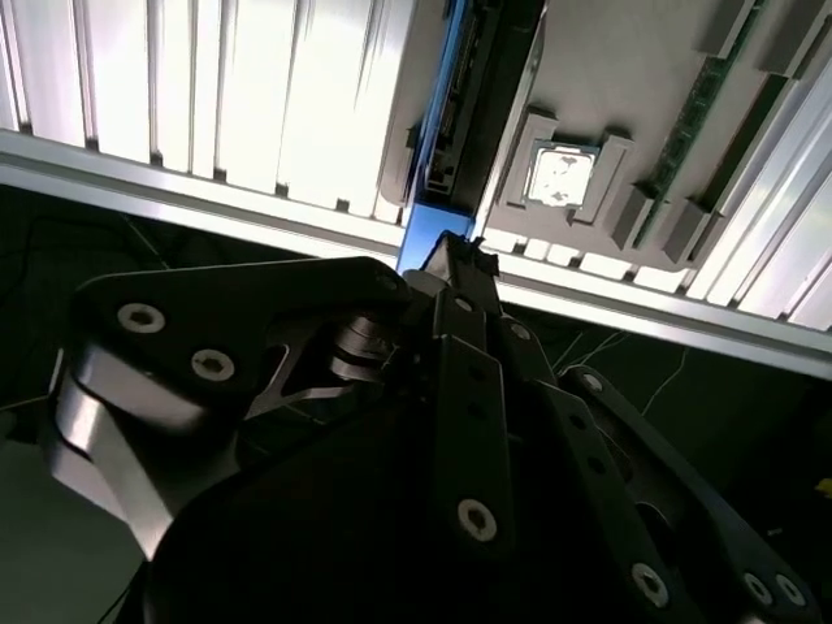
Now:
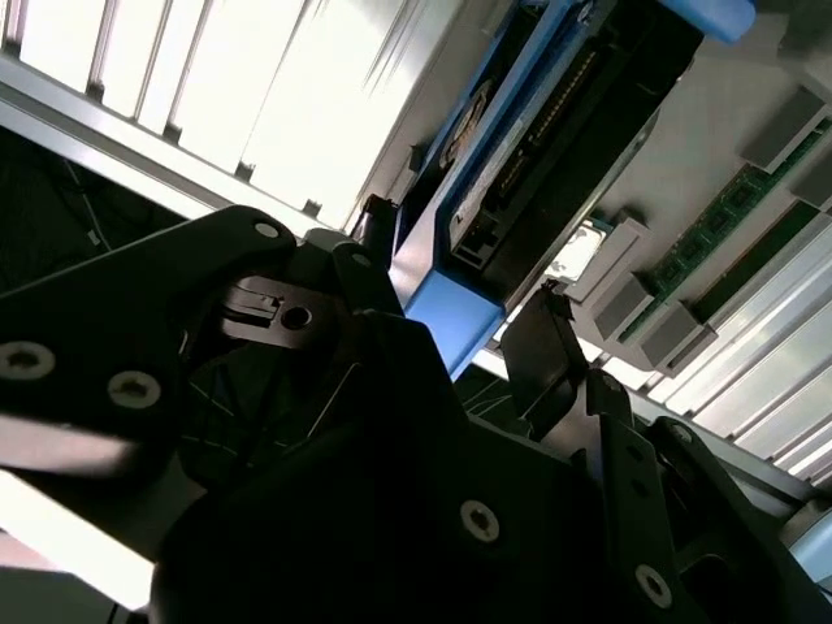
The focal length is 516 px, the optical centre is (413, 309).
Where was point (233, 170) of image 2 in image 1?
[273, 191]
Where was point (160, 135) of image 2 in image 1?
[211, 179]
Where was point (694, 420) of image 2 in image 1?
[740, 308]
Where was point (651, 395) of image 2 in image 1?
[690, 294]
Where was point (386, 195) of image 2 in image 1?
[397, 174]
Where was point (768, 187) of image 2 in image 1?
[726, 71]
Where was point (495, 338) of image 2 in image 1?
[529, 276]
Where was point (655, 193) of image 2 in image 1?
[631, 107]
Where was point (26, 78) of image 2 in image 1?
[107, 164]
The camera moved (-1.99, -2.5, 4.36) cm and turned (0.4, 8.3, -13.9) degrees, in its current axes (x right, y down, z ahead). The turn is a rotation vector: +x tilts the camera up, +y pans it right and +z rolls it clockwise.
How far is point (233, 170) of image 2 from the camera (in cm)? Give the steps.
Same point in image 1: (273, 191)
Lens distortion: small
With the camera's turn undone = (273, 191) rotated by (-0.4, -8.3, 13.9) degrees = (224, 148)
Shift in y = 148 - 170 = -22 px
Pixels from centre = 148 - 309 = -161 px
Depth = (focal length * move down - pixels from centre * move ahead) / shift = (516 * (-2.5) - (-161) * 4.36) / (-22) = (-1290 - (-701.96)) / (-22) = -588.04 / (-22) = 26.7 cm
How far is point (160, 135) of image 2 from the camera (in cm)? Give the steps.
Same point in image 1: (211, 179)
Lens distortion: small
With the camera's turn undone = (211, 179) rotated by (-0.4, -8.3, 13.9) degrees = (161, 117)
Shift in y = 117 - 135 = -18 px
Pixels from centre = 117 - 309 = -192 px
Depth = (focal length * move down - pixels from centre * move ahead) / shift = (516 * (-2.5) - (-192) * 4.36) / (-18) = (-1290 - (-837.12)) / (-18) = -452.88 / (-18) = 25.2 cm
